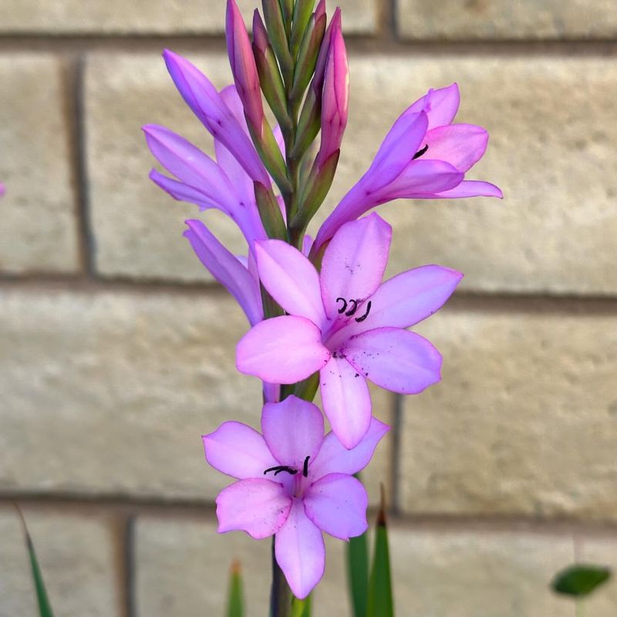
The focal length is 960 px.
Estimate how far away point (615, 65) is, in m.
0.361
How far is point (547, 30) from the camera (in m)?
0.360
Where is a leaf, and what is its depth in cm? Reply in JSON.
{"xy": [580, 579], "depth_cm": 30.6}
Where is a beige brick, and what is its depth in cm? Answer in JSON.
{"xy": [129, 163], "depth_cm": 38.3}
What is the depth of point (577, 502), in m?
0.409
